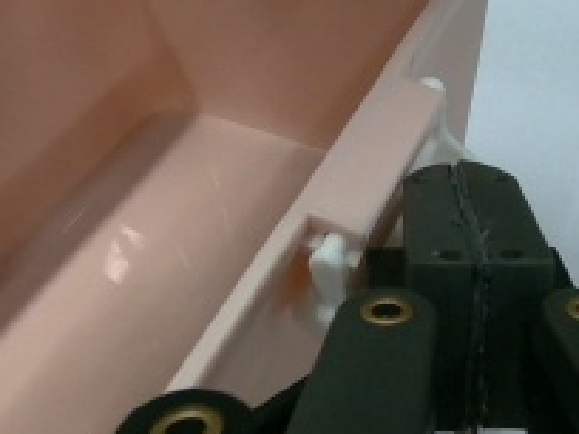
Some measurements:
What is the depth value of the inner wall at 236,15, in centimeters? 23.5 cm
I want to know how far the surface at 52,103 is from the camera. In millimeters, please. 252 mm
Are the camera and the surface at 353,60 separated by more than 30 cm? no
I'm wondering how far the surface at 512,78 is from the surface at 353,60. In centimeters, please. 11.1 cm
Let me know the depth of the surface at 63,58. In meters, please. 0.249 m
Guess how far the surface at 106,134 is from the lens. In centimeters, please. 27.8 cm
